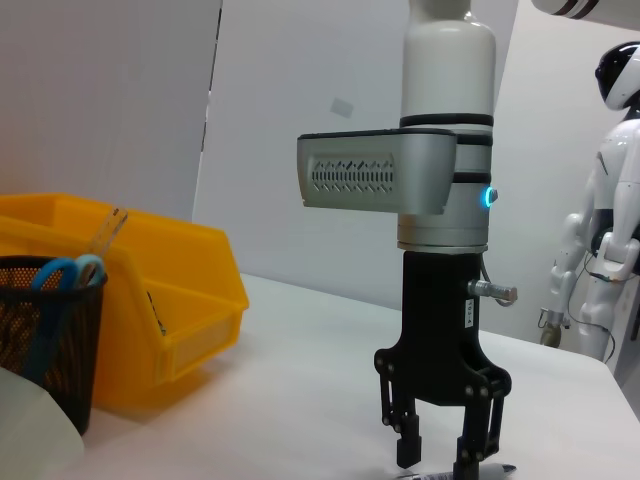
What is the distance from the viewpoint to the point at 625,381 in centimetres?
187.9

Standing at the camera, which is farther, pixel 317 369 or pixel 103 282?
pixel 317 369

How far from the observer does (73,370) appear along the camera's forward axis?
383 mm

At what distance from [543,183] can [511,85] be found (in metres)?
0.379

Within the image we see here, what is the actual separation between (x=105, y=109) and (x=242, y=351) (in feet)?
0.992

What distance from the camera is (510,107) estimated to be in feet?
7.421

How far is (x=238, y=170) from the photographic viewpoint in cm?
88.3

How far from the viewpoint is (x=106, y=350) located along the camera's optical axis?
0.432m

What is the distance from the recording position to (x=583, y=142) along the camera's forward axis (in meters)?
2.219

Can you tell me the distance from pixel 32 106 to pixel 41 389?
0.328m

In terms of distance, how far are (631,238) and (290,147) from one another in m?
1.240

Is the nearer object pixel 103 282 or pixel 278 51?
pixel 103 282

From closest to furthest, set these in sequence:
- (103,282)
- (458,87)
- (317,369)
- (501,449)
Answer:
1. (458,87)
2. (103,282)
3. (501,449)
4. (317,369)

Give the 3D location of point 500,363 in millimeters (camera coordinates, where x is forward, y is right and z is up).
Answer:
(685, 209, -136)

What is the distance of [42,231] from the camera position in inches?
17.11

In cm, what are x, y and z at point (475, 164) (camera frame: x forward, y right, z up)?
(34.6, 9.2, 4.4)

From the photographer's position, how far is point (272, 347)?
2.027 feet
